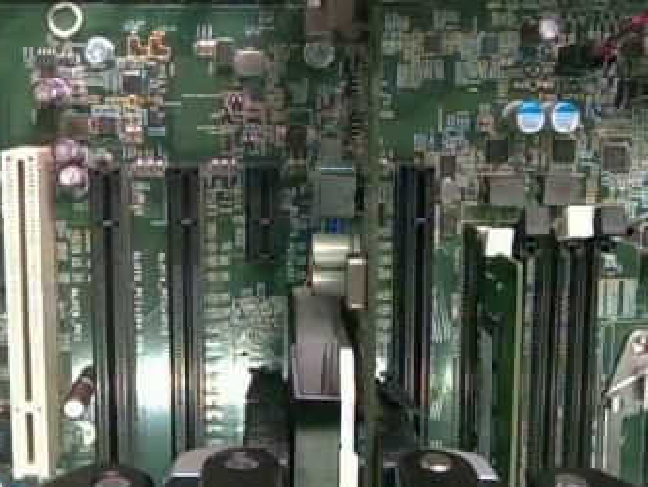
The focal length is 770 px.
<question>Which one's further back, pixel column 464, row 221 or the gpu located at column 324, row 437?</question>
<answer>pixel column 464, row 221</answer>
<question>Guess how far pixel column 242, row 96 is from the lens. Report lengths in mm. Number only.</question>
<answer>202</answer>
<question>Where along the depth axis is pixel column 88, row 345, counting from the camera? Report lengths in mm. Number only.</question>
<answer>210</answer>
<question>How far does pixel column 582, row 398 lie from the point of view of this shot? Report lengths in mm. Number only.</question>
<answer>226</answer>
